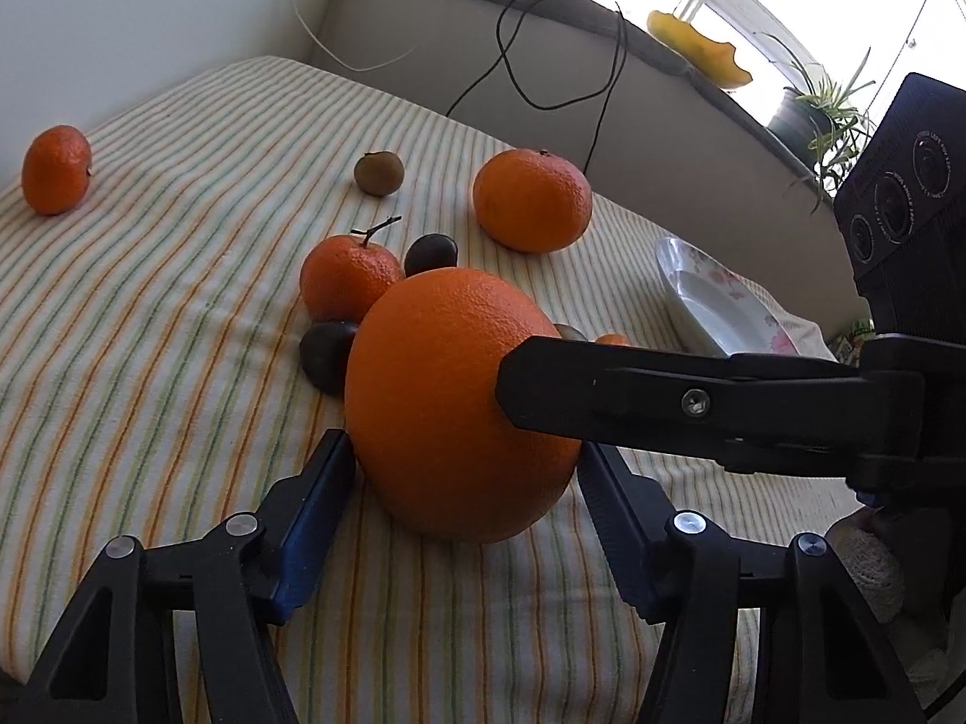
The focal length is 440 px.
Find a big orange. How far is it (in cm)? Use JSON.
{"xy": [455, 402], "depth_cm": 9.2}
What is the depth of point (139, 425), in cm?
9.7
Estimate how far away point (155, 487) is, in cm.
8.9
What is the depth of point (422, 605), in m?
0.100
